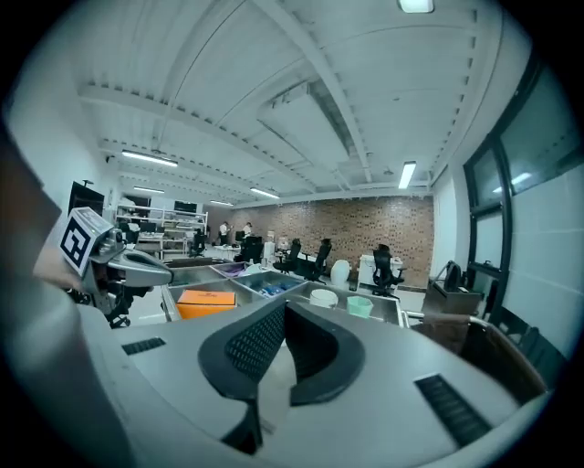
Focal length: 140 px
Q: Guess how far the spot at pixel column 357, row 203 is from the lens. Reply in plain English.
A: The spot at pixel column 357, row 203 sits about 3.71 m away.
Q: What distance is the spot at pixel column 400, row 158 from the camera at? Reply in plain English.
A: Somewhere near 2.13 m.
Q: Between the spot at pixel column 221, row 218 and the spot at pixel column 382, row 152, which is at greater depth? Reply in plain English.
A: My answer is the spot at pixel column 221, row 218.
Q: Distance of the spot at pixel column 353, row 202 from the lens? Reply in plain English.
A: Its depth is about 3.77 m.
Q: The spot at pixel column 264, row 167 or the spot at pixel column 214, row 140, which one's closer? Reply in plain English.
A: It looks like the spot at pixel column 214, row 140 is nearer.
